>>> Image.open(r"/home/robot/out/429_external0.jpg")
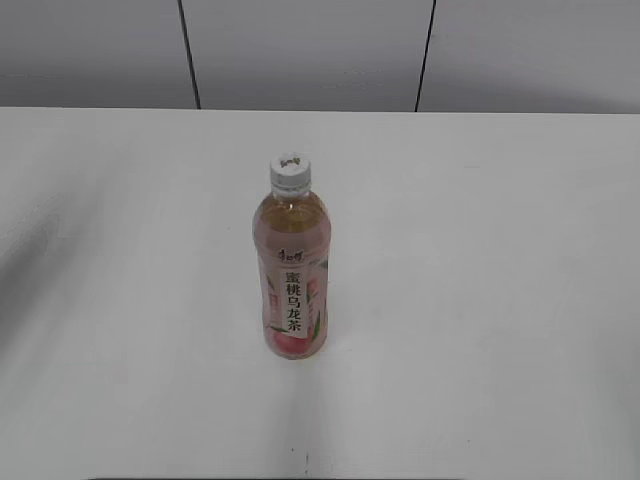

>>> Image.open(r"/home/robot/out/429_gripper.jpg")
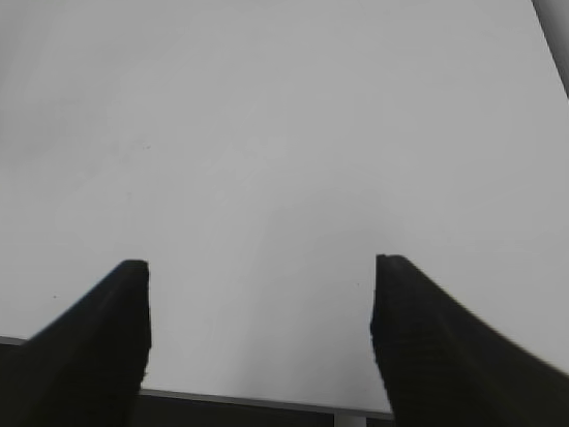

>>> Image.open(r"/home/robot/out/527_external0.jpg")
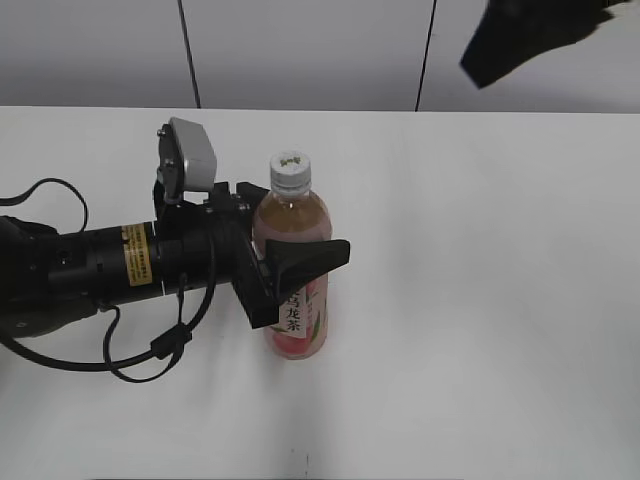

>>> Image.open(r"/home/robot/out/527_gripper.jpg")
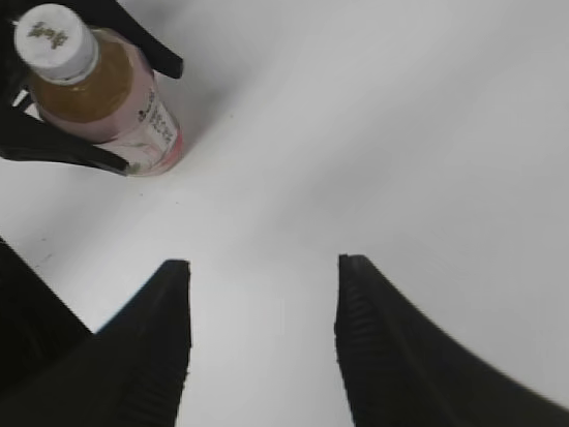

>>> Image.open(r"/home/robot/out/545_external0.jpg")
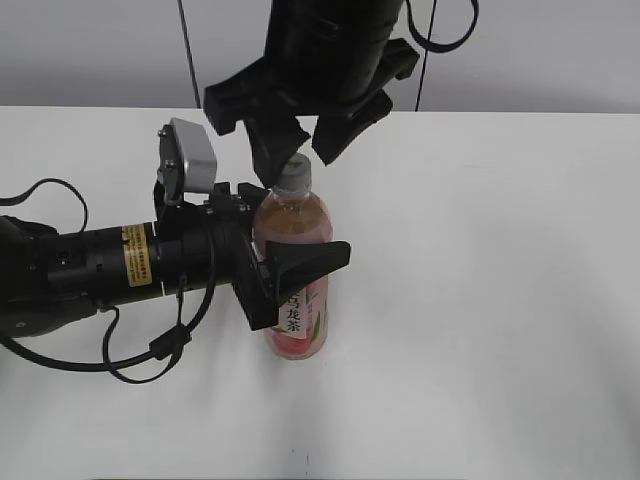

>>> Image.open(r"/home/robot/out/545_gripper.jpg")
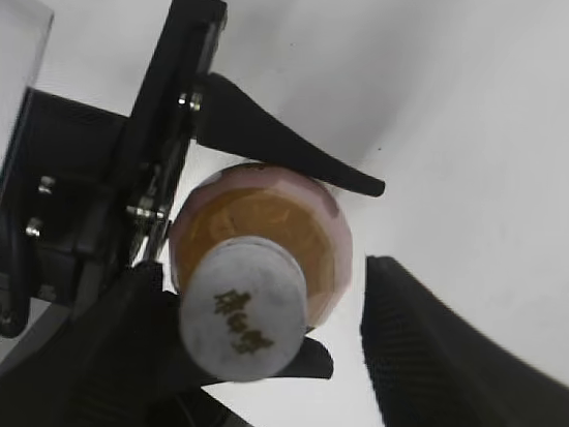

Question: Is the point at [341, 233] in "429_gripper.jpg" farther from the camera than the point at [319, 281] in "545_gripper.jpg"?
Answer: Yes

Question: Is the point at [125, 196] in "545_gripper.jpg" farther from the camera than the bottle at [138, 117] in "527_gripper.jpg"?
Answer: No

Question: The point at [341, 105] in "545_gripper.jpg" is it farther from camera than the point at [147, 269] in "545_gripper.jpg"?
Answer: Yes

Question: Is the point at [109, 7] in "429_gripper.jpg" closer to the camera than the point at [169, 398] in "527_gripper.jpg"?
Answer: No

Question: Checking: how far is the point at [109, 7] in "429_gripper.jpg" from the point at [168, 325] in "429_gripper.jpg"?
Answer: 38.7 cm

